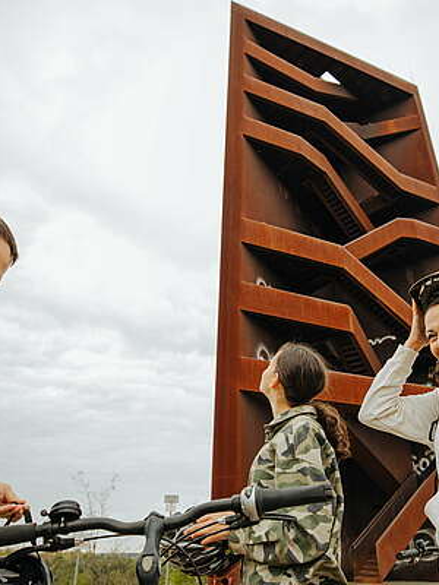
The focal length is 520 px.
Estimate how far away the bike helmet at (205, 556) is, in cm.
225.2
